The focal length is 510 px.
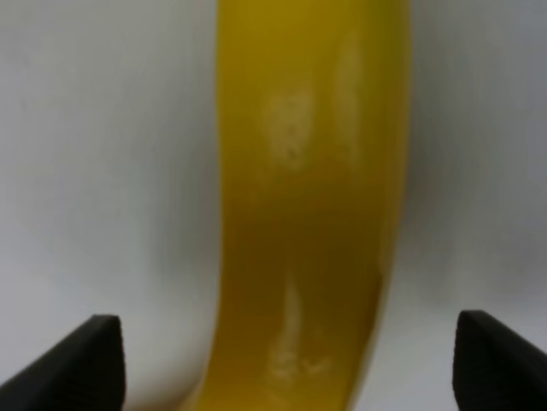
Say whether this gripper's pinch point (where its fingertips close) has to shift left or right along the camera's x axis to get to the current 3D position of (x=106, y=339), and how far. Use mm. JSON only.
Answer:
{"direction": "left", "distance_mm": 38}

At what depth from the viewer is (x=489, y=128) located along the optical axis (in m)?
0.116

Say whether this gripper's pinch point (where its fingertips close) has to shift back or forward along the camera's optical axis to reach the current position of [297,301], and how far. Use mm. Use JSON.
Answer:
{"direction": "back", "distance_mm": 22}

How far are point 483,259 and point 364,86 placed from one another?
65 millimetres

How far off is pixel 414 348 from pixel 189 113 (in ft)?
0.281

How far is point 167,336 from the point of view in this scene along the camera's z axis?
5.67 inches

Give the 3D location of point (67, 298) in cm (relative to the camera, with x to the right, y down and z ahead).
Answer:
(-5.6, 2.4, 14.1)

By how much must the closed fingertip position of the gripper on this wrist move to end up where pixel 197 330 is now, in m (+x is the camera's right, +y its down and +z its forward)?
(-0.025, 0.003, 0.023)

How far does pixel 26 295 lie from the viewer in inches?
5.58

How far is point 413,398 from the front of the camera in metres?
0.147

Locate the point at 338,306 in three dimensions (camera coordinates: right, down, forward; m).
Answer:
(0.013, 0.019, 0.099)

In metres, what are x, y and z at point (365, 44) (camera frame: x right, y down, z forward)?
(0.015, -0.027, 0.085)

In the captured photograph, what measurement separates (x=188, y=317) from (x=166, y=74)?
0.212ft

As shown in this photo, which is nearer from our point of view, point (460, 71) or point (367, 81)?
point (367, 81)

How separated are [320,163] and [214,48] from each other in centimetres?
4.2

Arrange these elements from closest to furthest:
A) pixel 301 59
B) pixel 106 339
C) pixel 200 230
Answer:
pixel 301 59, pixel 106 339, pixel 200 230

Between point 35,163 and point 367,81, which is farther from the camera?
point 35,163

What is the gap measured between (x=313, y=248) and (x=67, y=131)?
6.8 cm

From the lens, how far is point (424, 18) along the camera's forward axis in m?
0.108

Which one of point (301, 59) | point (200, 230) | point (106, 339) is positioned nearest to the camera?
point (301, 59)

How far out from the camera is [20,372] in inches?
3.53

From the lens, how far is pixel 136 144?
0.123 metres

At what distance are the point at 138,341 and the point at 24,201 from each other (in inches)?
1.91

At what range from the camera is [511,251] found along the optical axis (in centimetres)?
12.7

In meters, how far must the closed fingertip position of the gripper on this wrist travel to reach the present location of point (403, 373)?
0.043

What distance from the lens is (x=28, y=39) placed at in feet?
0.377

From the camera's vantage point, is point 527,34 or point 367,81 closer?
point 367,81
